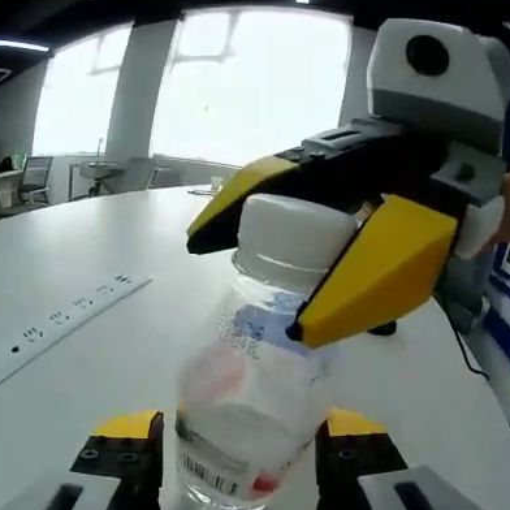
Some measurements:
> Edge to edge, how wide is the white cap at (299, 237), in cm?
~2.7 centimeters
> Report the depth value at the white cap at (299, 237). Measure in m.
~0.064 meters
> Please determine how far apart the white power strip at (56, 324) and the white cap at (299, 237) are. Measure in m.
~0.298 meters
